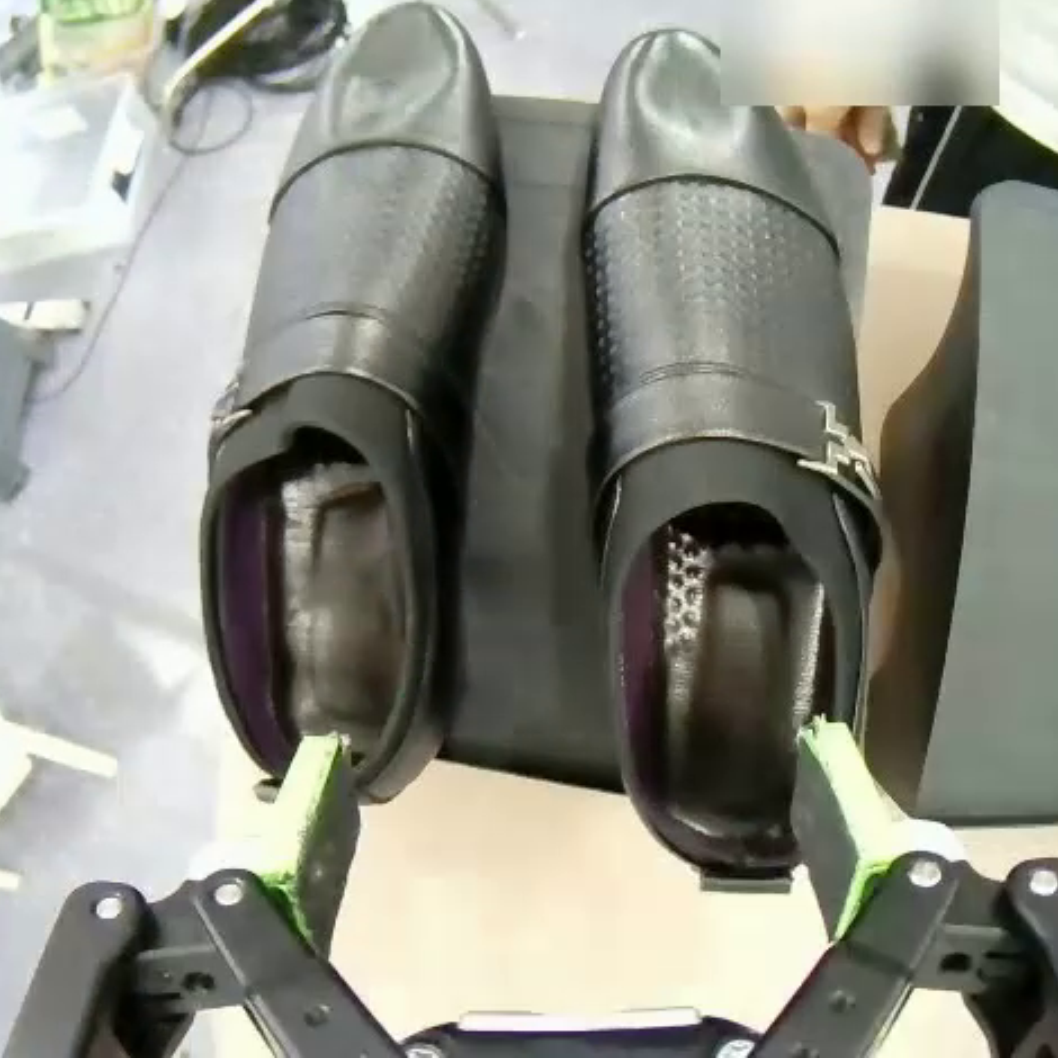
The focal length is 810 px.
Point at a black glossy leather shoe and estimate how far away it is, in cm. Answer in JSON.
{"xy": [770, 507], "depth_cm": 19.0}
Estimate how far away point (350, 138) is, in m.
0.24
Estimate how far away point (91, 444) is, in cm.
133.8
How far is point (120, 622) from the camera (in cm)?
128.2
